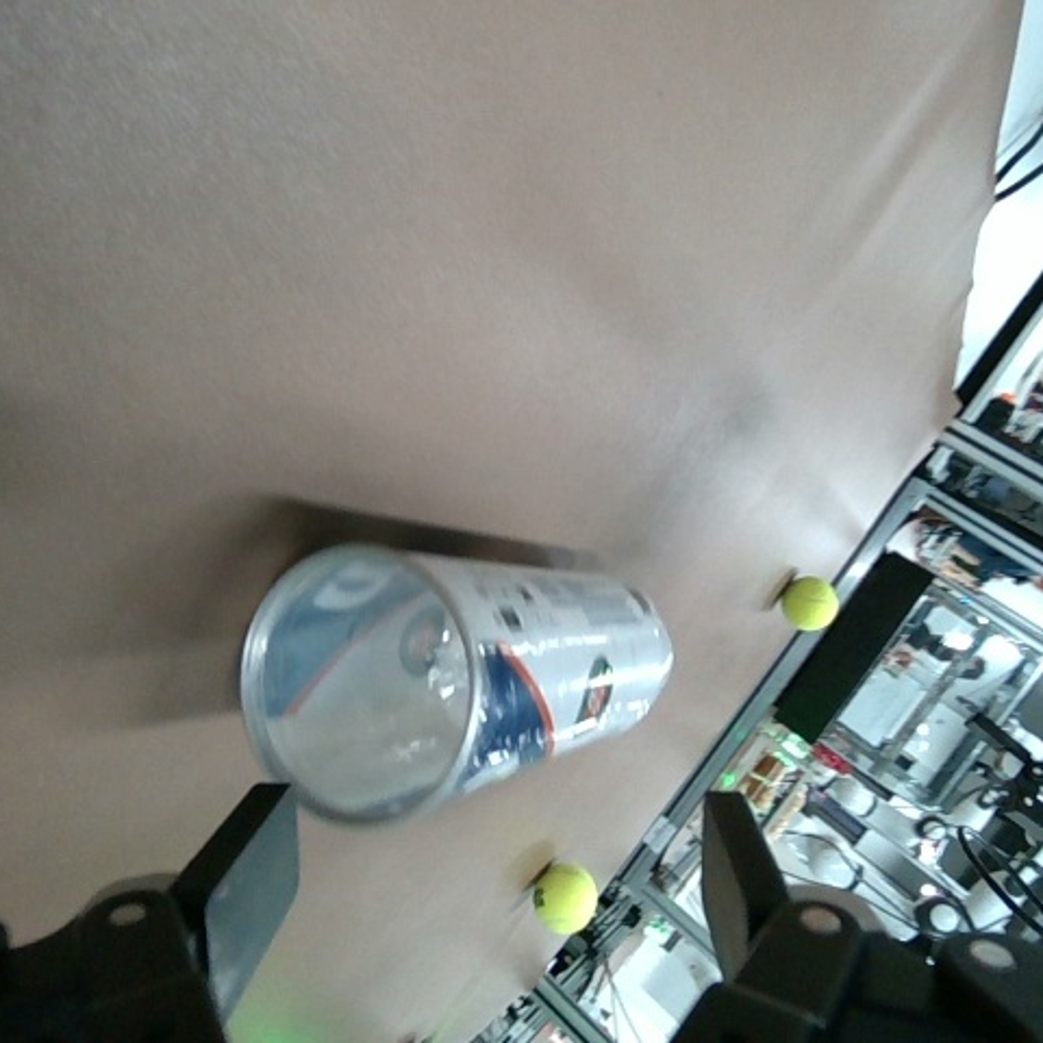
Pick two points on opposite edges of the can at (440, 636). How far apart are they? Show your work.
Real span ≈ 6.9 cm
Endpoints: (409, 552), (493, 780)
Span in the image = √((493 - 409)² + (780 - 552)²) = 243 px
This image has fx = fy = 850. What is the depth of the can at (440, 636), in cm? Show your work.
Distance from the camera = focal length · real span / span in the image = 850 · 6.9 / 243 = 24.1 cm
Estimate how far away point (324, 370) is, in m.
0.202
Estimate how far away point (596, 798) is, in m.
0.849
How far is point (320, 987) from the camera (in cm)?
48.7
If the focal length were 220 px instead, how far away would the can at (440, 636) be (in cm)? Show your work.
Distance from the camera = focal length · real span / span in the image = 220 · 6.9 / 243 = 6.2 cm
